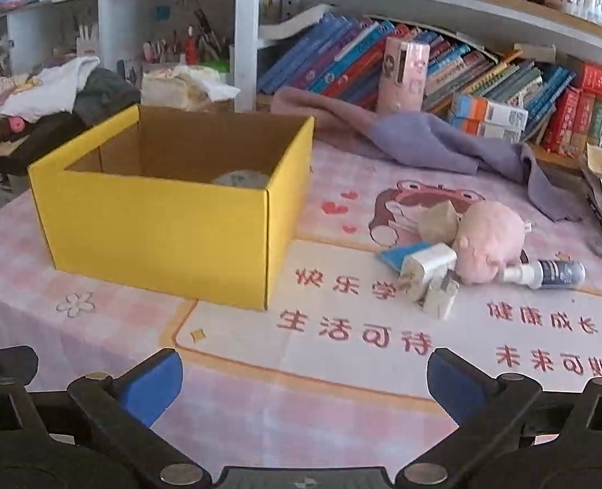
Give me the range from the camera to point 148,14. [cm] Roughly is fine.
99cm
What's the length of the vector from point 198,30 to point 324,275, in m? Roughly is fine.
0.89m
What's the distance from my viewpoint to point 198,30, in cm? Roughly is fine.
99cm
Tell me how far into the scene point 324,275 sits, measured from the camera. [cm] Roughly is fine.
42cm
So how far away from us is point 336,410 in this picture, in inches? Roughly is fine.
11in
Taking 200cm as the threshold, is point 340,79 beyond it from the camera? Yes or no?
No
